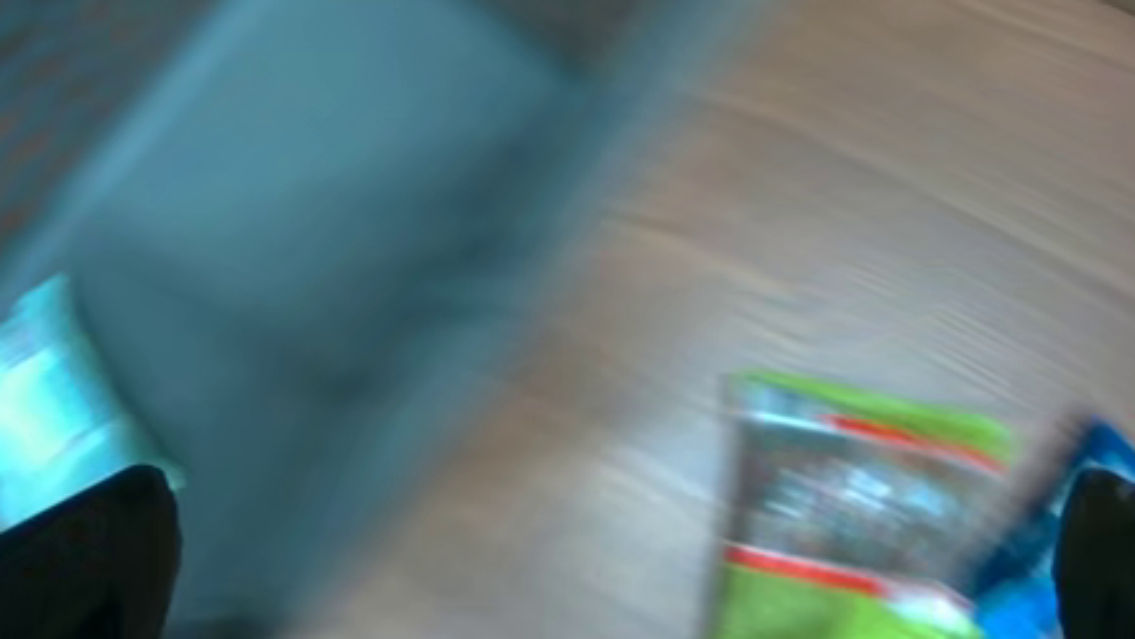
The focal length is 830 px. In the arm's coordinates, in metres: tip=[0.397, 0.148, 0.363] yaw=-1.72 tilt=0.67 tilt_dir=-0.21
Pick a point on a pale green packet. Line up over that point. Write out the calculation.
Pale green packet: pixel (870, 471)
Spot straight below the gripper: (569, 426)
Error right in the image ~ 0.164 m
Error up in the image ~ -0.023 m
Image right, in the arm's axes = (cos(yaw), sin(yaw)) = (cos(-1.72), sin(-1.72)) = (-0.149, -0.989)
Image up, in the arm's axes = (-sin(yaw), cos(yaw)) = (0.989, -0.149)
Move = error right * image right + error up * image up = 0.164 * (-0.149, -0.989) + (-0.023) * (0.989, -0.149) = (-0.047, -0.159) m
New position = tip + move = (0.397, 0.148) + (-0.047, -0.159) = (0.350, -0.011) m
Distance to move = sqrt((-0.047)**2 + (-0.159)**2) = 0.166 m
Lined up to begin with (within 0.02 m)? 0.166 >= 0.02, so no
